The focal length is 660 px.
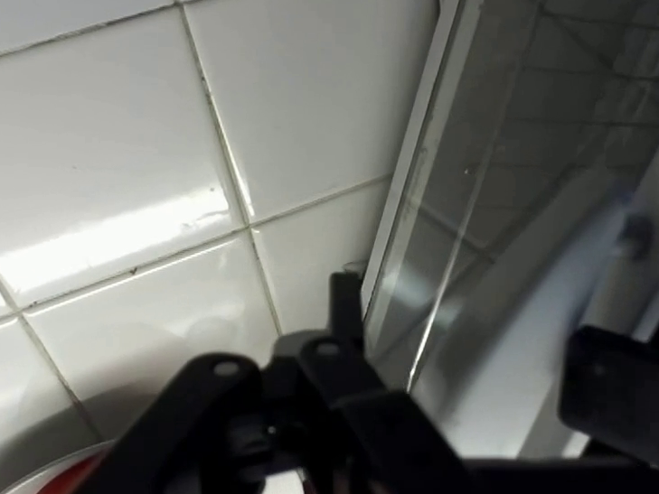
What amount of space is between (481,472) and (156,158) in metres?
0.23

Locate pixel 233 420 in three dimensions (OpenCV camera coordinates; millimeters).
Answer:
(-16, 28, 109)

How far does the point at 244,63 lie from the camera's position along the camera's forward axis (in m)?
0.28

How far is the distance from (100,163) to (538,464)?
0.762ft

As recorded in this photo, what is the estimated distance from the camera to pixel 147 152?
285 millimetres

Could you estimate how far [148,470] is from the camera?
0.09 meters

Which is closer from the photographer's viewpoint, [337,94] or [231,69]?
[231,69]

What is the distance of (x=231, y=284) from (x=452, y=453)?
26.3 centimetres

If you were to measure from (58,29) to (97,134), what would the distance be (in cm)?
4.4

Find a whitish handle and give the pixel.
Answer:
[531,336]

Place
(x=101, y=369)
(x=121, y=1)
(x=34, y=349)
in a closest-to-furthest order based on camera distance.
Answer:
(x=121, y=1)
(x=34, y=349)
(x=101, y=369)

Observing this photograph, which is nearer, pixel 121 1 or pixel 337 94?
pixel 121 1

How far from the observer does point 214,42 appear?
0.27 meters

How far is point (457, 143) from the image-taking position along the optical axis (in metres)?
0.30

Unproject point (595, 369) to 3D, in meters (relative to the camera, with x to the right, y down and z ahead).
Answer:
(0.055, 0.025, 0.137)

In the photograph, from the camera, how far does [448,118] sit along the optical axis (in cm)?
29.5

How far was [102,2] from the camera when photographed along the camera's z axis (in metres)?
0.24

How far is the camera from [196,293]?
1.111 feet
